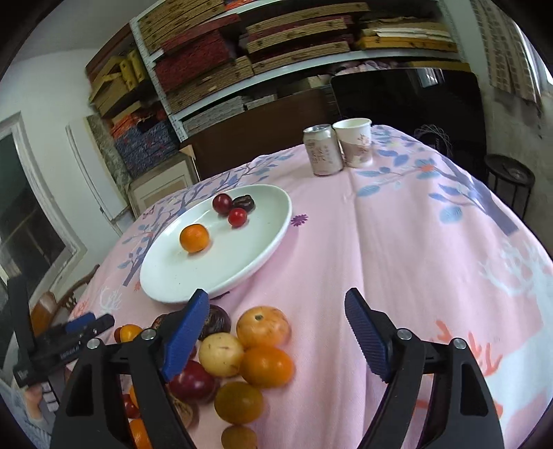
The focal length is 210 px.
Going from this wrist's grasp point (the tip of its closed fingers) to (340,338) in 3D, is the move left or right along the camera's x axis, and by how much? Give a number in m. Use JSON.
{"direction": "right", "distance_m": 0.049}

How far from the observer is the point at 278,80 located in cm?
100.2

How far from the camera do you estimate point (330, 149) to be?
0.349 meters

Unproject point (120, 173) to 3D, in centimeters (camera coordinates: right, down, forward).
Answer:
(-120.2, -47.3, 124.5)

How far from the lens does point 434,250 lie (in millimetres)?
167

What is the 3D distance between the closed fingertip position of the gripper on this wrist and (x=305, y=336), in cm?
6.4

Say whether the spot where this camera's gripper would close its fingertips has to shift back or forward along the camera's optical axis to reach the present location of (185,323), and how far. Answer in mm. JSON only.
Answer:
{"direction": "back", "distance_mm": 47}

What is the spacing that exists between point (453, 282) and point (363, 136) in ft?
0.915

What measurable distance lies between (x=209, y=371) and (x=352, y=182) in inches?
12.78

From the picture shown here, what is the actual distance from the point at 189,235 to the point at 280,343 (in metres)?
0.203

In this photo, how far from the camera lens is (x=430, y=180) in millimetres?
236

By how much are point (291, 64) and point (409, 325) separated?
1180 mm

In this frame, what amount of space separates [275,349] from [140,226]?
61.0cm

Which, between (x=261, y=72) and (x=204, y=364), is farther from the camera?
(x=261, y=72)

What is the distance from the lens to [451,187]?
21.2cm

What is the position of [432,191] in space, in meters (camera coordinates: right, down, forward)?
(0.202, -0.058, 0.220)

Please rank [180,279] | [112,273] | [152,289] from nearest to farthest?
[152,289]
[180,279]
[112,273]

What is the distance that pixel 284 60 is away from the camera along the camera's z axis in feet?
2.667

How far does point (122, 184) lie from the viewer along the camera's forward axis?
1268mm

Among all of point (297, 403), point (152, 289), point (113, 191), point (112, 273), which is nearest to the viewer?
point (297, 403)

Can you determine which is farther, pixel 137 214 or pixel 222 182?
pixel 137 214

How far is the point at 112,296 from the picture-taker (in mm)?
319

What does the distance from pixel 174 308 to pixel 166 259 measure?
0.110 meters

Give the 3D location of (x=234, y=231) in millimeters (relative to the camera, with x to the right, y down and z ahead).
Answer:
(-68, -7, 326)

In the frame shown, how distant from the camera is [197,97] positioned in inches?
37.08

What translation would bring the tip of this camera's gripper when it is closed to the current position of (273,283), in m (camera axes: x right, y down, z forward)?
(-0.006, 0.015, 0.098)

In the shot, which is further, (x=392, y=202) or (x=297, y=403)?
(x=392, y=202)
